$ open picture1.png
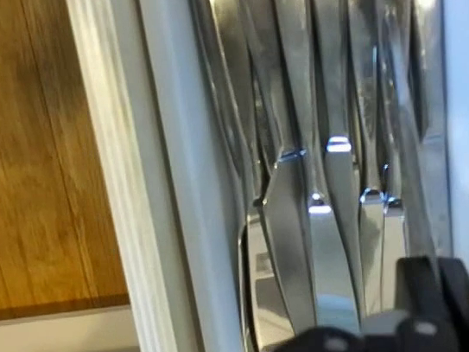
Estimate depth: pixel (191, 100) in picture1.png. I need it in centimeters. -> 24.8 cm
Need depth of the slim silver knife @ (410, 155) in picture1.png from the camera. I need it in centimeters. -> 26.6 cm
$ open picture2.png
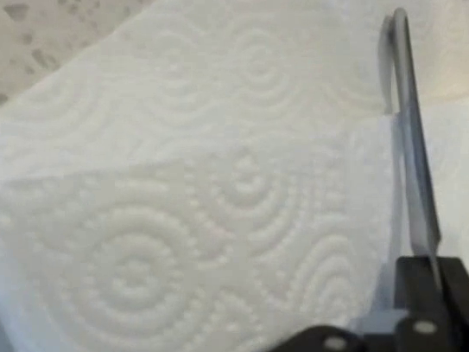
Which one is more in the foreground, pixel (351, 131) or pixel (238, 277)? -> pixel (238, 277)
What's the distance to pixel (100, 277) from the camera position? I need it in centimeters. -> 16.4 cm
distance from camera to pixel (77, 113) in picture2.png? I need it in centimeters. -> 16.4 cm
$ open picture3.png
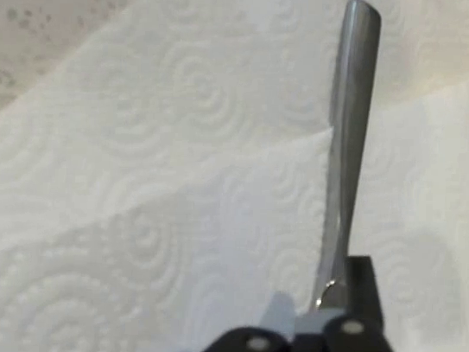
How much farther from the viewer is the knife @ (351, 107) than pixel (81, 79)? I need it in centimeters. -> 6.1 cm
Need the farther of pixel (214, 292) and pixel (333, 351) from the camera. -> pixel (214, 292)
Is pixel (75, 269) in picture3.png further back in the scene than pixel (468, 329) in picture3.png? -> no
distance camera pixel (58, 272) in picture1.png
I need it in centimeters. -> 108.1 cm
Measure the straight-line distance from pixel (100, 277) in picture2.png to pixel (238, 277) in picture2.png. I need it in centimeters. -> 4.3 cm
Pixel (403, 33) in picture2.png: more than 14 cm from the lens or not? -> yes
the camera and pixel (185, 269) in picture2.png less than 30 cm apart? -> yes
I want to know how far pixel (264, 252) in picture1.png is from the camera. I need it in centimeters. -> 27.9 cm
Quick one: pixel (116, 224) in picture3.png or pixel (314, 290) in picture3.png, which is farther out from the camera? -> pixel (314, 290) in picture3.png
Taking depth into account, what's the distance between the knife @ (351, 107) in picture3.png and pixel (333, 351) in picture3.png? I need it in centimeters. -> 13.6 cm
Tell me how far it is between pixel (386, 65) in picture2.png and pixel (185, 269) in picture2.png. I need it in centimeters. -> 12.3 cm
